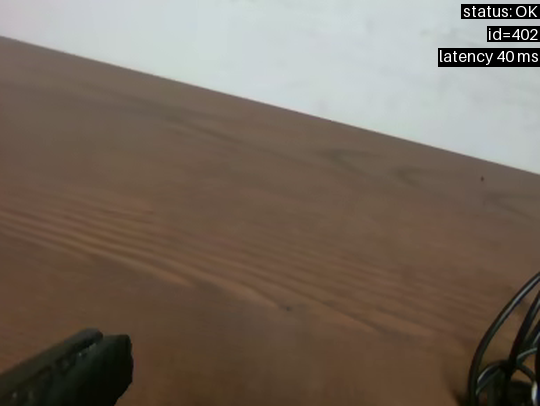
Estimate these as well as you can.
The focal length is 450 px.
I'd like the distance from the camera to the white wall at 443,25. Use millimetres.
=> 515
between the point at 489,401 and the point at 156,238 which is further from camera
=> point at 156,238
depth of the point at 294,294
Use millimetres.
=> 337
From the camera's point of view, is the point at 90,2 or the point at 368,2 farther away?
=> point at 90,2
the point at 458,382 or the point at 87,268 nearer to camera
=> point at 458,382
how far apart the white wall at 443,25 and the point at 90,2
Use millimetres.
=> 445
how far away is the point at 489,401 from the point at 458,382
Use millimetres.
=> 30
